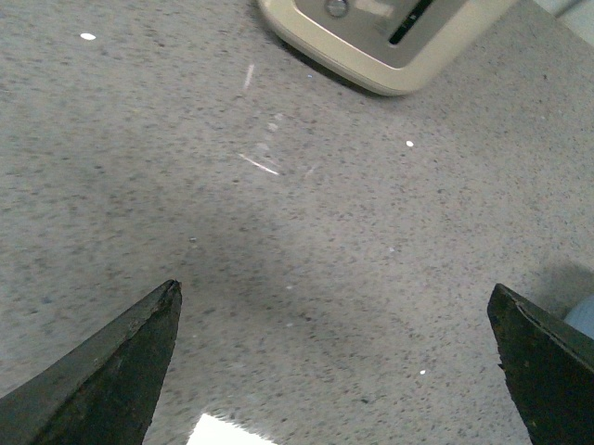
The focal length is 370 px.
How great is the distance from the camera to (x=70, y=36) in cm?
22.3

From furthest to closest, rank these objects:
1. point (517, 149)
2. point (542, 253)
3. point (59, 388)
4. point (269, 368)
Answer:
point (517, 149)
point (542, 253)
point (269, 368)
point (59, 388)

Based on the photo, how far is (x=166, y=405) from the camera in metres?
0.19

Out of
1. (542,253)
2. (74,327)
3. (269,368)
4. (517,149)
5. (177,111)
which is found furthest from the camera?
(517,149)

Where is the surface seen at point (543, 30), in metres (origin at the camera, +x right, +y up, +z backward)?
(0.265, 0.213, -0.395)

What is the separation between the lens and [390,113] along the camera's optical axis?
0.948ft

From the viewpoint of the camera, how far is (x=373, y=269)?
249mm

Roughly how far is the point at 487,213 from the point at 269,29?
0.22 metres

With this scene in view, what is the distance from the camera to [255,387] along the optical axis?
0.21m

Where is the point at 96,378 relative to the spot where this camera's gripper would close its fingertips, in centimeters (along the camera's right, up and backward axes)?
(-4.6, -0.8, 3.7)

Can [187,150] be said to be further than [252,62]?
No

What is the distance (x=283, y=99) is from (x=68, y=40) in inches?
5.38

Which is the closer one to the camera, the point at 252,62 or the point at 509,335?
the point at 509,335

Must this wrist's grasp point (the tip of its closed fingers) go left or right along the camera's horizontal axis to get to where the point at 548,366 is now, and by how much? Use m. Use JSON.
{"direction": "right", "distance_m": 0.044}

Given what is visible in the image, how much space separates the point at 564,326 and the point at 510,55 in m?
0.38

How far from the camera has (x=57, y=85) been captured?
0.699 feet

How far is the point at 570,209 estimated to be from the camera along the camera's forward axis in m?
0.33

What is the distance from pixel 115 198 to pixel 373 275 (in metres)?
0.17

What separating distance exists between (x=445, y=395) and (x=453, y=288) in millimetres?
72

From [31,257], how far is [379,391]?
0.689 feet

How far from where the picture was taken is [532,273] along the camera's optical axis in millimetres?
296

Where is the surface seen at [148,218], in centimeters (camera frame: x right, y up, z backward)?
(-8.4, 0.5, -21.0)

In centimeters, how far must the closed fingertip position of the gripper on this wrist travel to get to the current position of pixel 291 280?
12.8

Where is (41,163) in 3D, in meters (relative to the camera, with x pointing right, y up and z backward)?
(-0.139, 0.035, -0.200)

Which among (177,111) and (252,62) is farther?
(252,62)

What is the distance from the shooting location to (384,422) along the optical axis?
225mm

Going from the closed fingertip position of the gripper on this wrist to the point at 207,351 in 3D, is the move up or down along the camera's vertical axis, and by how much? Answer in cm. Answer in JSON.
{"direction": "down", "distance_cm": 5.0}
